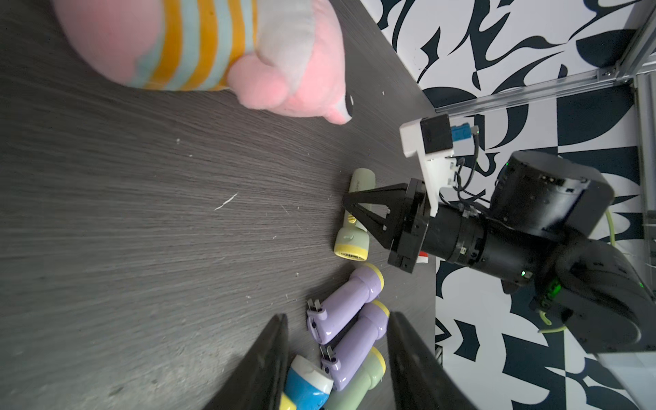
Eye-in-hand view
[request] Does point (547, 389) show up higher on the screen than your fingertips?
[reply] no
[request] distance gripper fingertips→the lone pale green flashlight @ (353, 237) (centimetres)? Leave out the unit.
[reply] 20.5
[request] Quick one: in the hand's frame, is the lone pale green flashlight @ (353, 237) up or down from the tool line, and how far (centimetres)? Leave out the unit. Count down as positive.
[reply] 9.1
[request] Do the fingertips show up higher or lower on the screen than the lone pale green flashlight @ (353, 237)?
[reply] lower
